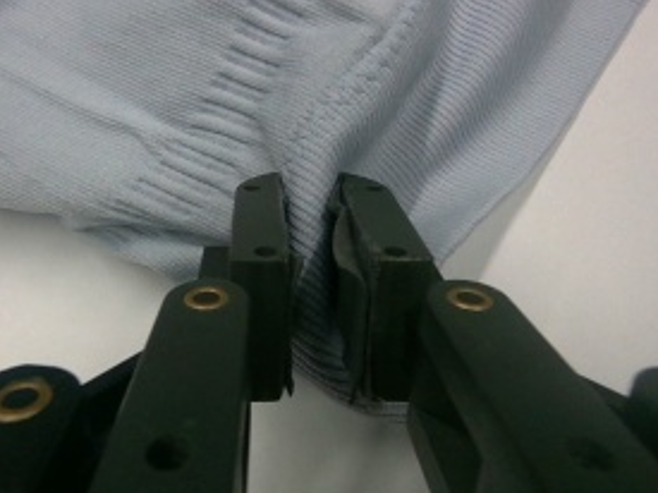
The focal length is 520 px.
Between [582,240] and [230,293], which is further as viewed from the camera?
[582,240]

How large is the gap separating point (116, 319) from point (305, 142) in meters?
0.061

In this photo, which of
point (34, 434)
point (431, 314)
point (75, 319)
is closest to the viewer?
point (34, 434)

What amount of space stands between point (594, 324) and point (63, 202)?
11.4cm

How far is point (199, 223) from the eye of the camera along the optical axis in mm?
109

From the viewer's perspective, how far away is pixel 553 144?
123mm

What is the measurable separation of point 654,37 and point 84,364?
0.163 m

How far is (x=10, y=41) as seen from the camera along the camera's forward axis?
115 mm

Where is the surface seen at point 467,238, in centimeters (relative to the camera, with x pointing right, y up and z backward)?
(2.8, 0.2, -11.1)

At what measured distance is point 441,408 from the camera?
7.4cm

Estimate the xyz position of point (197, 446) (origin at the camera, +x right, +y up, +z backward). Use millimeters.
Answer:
(-13, -20, -50)

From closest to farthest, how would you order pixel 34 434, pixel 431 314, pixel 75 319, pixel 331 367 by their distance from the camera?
pixel 34 434 → pixel 431 314 → pixel 331 367 → pixel 75 319

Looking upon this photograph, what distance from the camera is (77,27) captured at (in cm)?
11.6

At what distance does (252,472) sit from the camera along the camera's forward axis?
0.342 feet

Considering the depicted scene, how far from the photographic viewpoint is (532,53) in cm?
12.9

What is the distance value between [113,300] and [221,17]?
2.77 inches

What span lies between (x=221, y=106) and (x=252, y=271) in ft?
0.173

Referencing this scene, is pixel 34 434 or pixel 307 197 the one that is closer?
pixel 34 434

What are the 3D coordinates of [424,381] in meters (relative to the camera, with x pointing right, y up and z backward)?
(0.014, -0.020, -0.078)

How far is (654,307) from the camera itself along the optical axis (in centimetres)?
11.4

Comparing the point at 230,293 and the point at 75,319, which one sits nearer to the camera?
the point at 230,293

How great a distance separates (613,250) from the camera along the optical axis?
0.119 m

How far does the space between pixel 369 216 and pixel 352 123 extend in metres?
0.027
